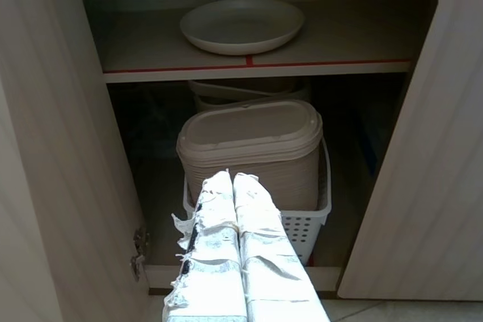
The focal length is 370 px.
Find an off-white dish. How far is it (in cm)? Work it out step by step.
Pixel: (232, 27)
Edges: (180, 27), (300, 27)
Apparent span = 300 - 180 = 120 px
Physical span ≈ 18.8 cm
Depth = focal length * physical span / apparent span = 370 * 18.8 / 120 = 58.0 cm
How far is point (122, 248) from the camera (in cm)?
62.0
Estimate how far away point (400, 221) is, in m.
0.570
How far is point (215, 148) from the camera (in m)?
0.576
